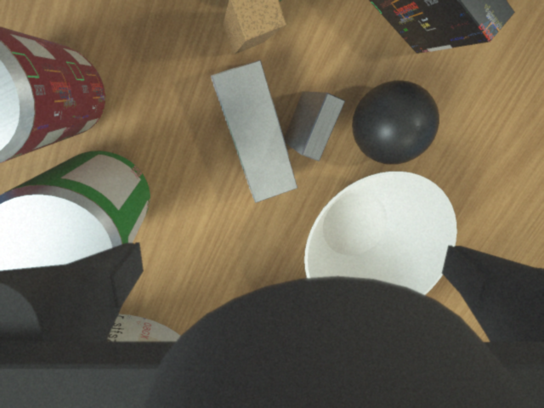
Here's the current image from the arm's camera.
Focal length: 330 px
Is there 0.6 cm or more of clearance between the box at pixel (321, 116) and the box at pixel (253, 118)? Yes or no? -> No.
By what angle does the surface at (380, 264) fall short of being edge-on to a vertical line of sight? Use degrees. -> 31
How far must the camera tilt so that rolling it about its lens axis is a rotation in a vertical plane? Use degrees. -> 68
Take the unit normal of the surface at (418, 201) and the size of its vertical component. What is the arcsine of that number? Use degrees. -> 29
